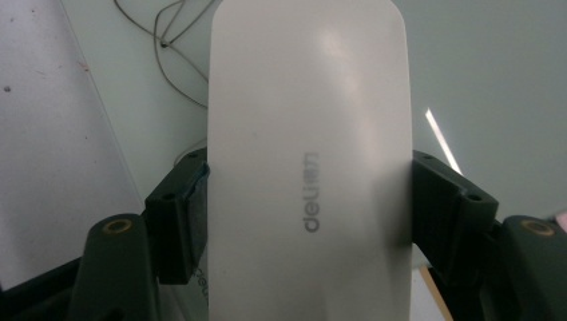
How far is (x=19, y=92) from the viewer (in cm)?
11.7

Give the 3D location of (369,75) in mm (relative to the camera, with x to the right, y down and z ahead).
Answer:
(27, -26, 89)

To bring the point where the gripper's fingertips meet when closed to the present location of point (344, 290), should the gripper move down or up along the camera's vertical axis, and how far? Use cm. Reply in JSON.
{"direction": "down", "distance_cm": 3.1}

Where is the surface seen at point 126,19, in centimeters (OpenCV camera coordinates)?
(-7.4, -6.8, 13.7)

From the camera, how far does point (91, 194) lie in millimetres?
122

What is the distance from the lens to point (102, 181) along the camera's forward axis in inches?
5.00

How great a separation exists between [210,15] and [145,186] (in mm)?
83

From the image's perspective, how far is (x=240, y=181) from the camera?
88 millimetres

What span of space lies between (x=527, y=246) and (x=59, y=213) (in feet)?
0.478

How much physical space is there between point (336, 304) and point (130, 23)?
14.9cm

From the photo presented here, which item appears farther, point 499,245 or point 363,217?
point 363,217

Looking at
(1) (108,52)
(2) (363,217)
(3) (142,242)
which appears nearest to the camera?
(3) (142,242)

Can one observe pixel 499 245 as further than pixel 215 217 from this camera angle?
No

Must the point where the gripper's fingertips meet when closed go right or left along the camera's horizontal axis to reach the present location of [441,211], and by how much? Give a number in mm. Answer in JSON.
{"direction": "right", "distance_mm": 35}

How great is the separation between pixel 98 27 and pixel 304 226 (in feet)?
0.460

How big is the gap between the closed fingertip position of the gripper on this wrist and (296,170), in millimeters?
26

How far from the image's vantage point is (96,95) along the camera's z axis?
5.57 inches

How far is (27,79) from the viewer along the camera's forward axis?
0.122 meters

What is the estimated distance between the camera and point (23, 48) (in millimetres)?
125

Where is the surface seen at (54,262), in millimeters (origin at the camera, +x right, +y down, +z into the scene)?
(-82, 36, 103)

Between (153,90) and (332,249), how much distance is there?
4.19 inches

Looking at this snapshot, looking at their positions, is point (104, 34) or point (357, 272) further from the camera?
point (104, 34)

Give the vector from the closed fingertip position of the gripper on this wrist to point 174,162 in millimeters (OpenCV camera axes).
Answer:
(-58, -8, 19)

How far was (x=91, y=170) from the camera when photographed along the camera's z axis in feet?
0.411

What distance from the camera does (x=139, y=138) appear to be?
0.445 feet

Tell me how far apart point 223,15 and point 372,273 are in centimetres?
9.2

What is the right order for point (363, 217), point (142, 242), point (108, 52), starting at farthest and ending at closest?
point (108, 52) > point (363, 217) > point (142, 242)
